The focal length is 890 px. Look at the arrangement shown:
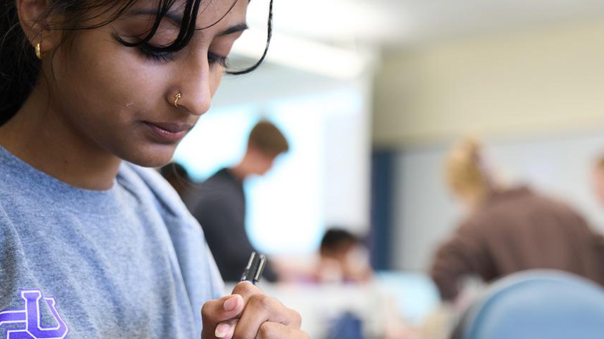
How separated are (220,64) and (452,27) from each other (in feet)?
16.1

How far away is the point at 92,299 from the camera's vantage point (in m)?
0.80

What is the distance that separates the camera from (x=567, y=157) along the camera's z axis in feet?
17.0

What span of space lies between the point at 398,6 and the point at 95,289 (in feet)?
14.8

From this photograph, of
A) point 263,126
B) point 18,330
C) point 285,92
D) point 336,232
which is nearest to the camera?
point 18,330

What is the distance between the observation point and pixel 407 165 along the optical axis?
19.7ft

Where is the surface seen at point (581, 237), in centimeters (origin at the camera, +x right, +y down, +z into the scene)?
(110, 27, 344)

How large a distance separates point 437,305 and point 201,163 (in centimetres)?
158

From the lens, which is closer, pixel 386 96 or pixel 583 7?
pixel 583 7

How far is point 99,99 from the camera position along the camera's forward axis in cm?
74

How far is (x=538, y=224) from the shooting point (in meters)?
3.38

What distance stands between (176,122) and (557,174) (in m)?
4.74

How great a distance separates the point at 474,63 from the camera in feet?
18.9

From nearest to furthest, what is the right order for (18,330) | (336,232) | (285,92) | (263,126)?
(18,330), (263,126), (336,232), (285,92)

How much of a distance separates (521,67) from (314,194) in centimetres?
153

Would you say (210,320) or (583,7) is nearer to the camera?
(210,320)

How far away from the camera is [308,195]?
5.68 m

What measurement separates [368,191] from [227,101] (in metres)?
1.16

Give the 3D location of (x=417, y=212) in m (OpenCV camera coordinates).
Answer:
(0.77, 0.29, 5.86)

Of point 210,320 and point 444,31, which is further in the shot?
point 444,31

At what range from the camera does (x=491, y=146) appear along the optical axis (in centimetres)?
555

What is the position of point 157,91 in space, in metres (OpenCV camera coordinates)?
(-0.12, -0.06, 0.73)

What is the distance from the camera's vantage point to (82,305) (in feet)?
2.59
